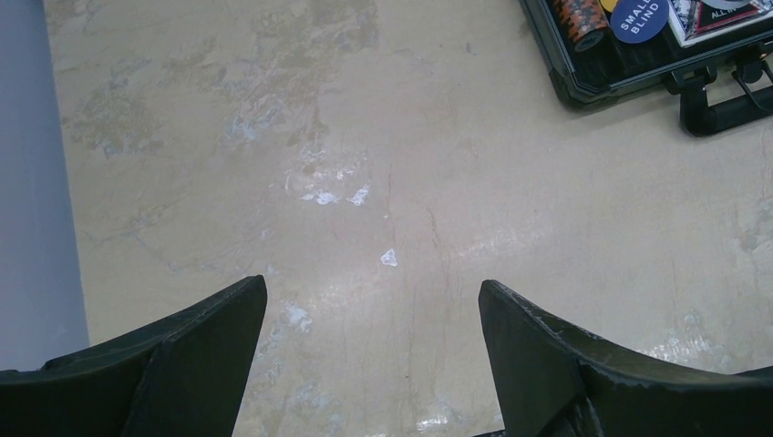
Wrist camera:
Is the black case seen at 600,75 positioned to the left or right of the gripper in this frame?

right

I'd like the distance from the camera to the handle seen at 706,120.

35.3 centimetres

Lateral shift needed to align the end effector with the handle seen at 706,120?

right 29.4 centimetres

In the approach direction, what's the distance between the fingertips and the black case seen at 600,75?

26.8 centimetres

